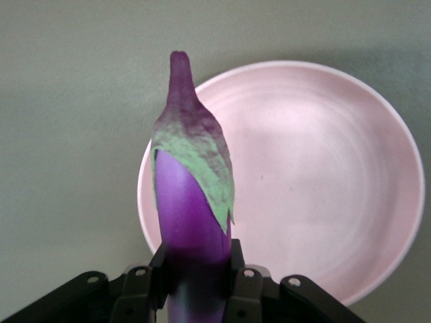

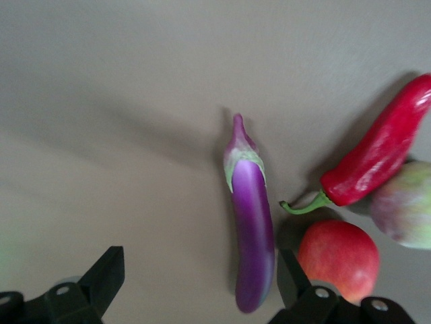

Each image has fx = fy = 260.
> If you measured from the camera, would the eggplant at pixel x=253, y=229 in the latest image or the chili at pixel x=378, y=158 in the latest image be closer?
chili
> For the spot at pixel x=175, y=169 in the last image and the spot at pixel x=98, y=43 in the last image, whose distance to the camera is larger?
spot at pixel x=175, y=169 in the last image
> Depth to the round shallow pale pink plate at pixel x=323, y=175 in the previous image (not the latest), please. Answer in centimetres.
19.8
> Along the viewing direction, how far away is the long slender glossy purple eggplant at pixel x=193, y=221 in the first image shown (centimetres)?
10.8
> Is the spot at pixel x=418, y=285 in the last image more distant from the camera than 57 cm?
no
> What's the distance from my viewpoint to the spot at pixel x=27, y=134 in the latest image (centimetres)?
27.4
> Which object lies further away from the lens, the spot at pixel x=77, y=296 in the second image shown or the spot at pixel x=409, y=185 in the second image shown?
spot at pixel x=409, y=185 in the second image shown
